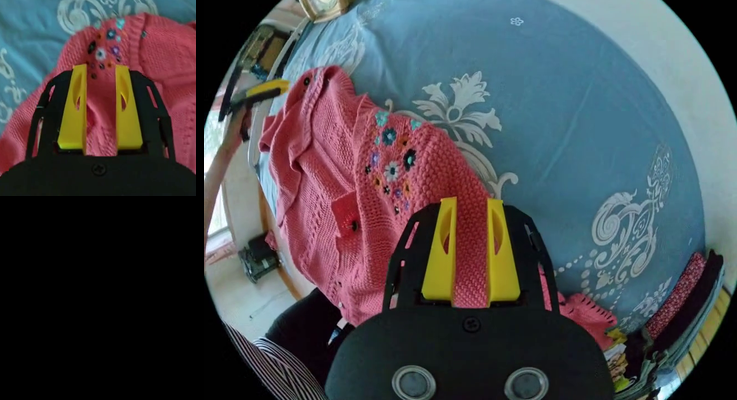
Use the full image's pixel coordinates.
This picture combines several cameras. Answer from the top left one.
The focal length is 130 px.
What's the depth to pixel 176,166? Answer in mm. 53 millimetres.
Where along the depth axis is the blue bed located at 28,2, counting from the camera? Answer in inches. 8.2 inches.
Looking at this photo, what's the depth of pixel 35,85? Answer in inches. 10.1 inches.
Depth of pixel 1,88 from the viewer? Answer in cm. 25.3 centimetres.
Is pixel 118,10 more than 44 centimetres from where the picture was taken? No.
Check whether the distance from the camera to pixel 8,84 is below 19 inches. Yes.
